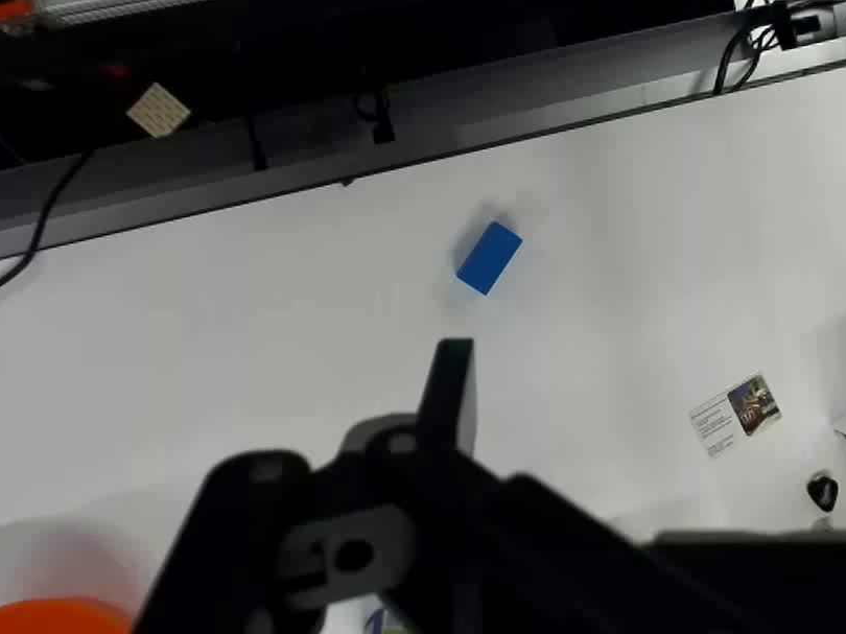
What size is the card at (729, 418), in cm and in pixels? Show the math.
True span ≈ 8.3 cm
Edge pixels: (699, 437), (771, 393)
Span in the image = √((771 − 699)² + (437 − 393)²) = 84 px
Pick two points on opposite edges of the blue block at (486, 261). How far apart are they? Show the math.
True span ≈ 6.0 cm
Edge pixels: (471, 285), (507, 229)
Span in the image = √((507 − 471)² + (285 − 229)²) = 67 px
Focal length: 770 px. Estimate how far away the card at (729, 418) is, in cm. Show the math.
Depth = focal length × true span / span in the image = 770 × 8.3 / 84 = 76.1 cm
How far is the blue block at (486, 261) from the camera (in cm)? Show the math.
Depth = focal length × true span / span in the image = 770 × 6.0 / 67 = 69.0 cm
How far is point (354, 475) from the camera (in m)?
0.114
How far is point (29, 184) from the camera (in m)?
0.906
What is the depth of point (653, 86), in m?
0.955
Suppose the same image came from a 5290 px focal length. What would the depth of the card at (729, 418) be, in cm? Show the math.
Depth = focal length × true span / span in the image = 5290 × 8.3 / 84 = 522.7 cm
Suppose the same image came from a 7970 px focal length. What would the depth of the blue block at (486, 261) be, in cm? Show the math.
Depth = focal length × true span / span in the image = 7970 × 6.0 / 67 = 713.7 cm
